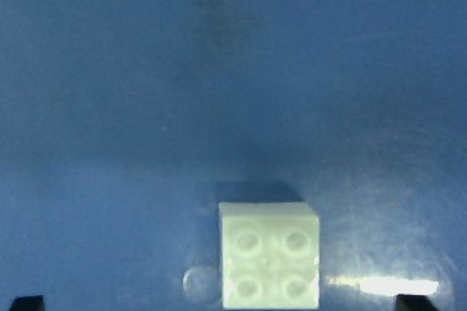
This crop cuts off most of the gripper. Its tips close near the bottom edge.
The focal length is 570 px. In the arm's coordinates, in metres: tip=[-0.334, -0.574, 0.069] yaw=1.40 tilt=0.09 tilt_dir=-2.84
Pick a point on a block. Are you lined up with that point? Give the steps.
Block: at (268, 237)
Where the gripper would land: (218, 244)
Gap right in the image ≈ 0.019 m
Gap up in the image ≈ 0.003 m
Image right, in the arm's axes = (cos(yaw), sin(yaw)) = (cos(1.40), sin(1.40)) = (0.170, 0.985)
Image up, in the arm's axes = (-sin(yaw), cos(yaw)) = (-0.985, 0.170)
Move = gap right × image right + gap up × image up = 0.019 × (0.170, 0.985) + 0.003 × (-0.985, 0.170) = (0.000, 0.019) m
New position = tip + move = (-0.334, -0.574) + (0.000, 0.019) = (-0.334, -0.555) m
Distance to move = √(0.000² + 0.019²) = 0.019 m
Lined up (within 0.02 m)? 0.019 < 0.02, so yes
